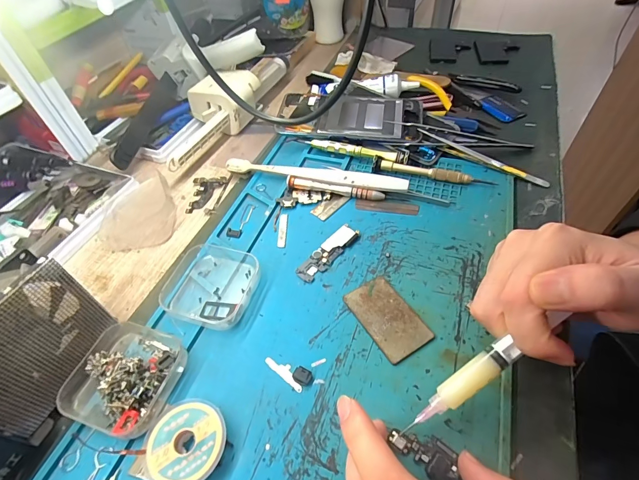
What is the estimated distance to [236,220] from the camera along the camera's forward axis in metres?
0.321

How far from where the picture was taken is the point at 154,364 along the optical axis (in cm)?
23.0

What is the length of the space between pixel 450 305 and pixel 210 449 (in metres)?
0.181

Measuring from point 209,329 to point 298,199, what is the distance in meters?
0.145

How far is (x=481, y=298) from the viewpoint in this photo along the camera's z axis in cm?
20.4

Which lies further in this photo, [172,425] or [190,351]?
[190,351]

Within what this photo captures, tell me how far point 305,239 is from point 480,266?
0.144 metres

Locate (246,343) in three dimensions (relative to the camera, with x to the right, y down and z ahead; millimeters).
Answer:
(-52, 73, 244)

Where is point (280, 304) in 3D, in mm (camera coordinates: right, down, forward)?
(-29, 49, 264)

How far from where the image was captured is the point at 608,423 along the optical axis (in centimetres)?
37.0

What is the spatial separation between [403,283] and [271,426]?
0.136 meters

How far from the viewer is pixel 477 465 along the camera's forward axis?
0.176 m

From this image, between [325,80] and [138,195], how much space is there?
286mm

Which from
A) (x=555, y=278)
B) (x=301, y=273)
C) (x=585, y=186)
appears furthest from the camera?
(x=585, y=186)

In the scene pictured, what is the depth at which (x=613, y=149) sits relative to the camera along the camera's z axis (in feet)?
3.023

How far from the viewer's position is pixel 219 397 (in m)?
0.222

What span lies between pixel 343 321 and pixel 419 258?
0.083 metres

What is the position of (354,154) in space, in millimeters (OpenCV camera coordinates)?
(36, -89, 362)

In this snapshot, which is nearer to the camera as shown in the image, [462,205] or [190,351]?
[190,351]

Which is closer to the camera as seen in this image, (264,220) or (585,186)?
(264,220)

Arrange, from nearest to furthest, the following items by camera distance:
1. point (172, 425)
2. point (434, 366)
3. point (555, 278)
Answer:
1. point (555, 278)
2. point (172, 425)
3. point (434, 366)

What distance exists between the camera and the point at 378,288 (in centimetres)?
26.3

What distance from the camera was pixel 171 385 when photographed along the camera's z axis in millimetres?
223
